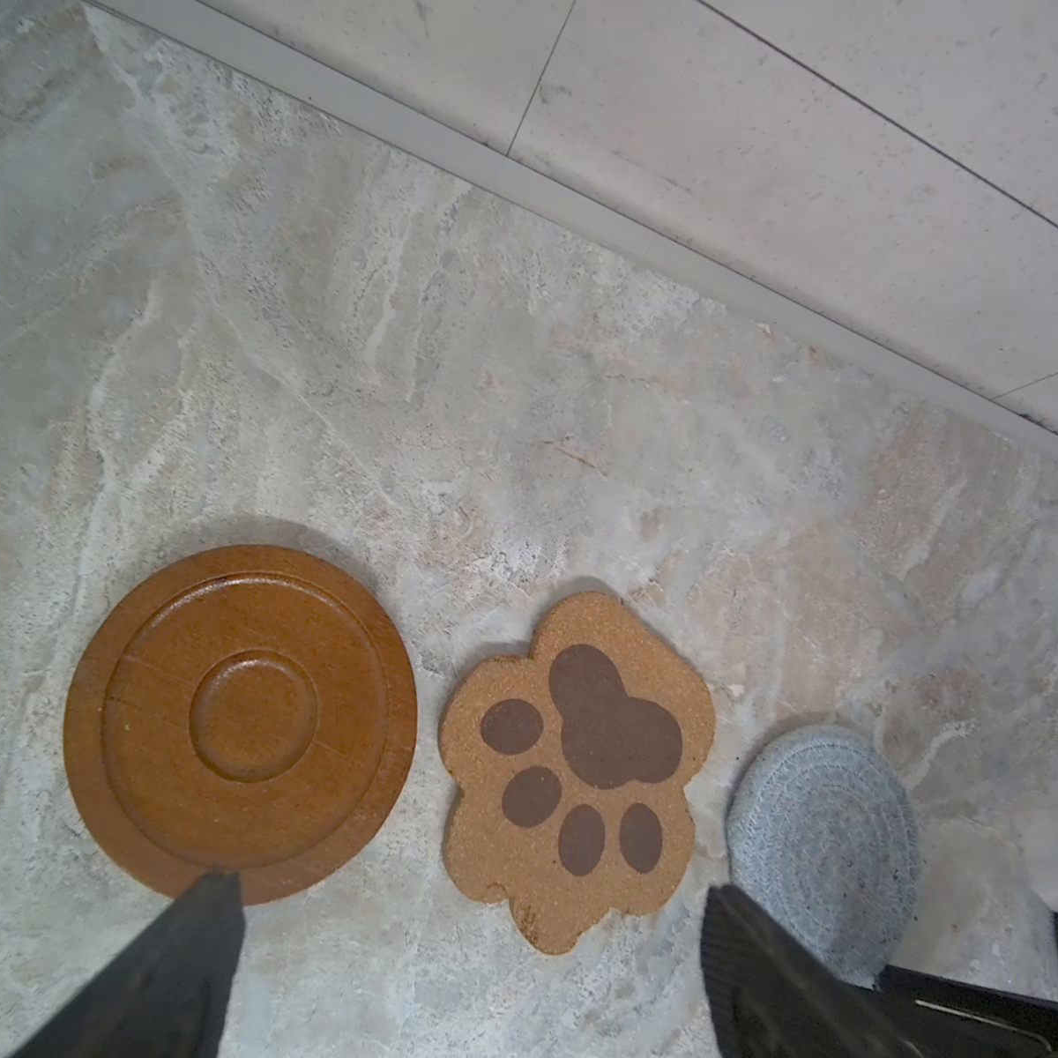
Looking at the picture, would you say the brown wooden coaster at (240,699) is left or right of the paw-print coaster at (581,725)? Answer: left
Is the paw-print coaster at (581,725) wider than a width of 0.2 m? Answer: no
